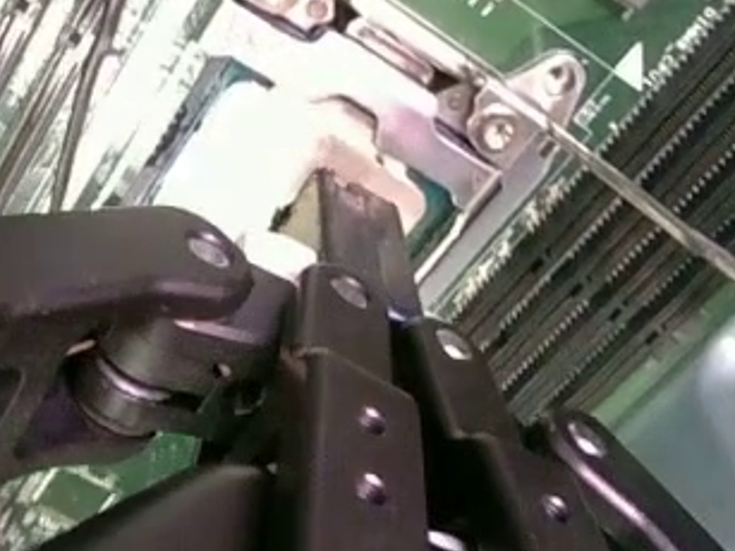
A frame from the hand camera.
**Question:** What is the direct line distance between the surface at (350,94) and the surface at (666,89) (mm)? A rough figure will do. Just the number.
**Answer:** 58

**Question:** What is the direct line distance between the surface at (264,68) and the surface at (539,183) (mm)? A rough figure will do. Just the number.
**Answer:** 58

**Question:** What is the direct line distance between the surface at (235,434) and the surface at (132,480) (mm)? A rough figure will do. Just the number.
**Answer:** 110

